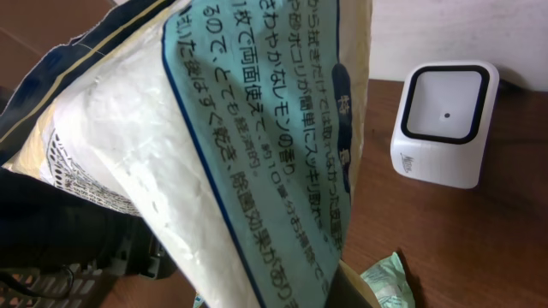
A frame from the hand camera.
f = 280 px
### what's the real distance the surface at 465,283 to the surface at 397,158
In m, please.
0.142 m

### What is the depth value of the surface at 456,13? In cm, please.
29.5 cm

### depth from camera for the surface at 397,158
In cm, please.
33.1 cm

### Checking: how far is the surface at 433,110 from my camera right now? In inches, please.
11.9 in

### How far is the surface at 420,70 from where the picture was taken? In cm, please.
31.8 cm

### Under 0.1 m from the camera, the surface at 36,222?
nope

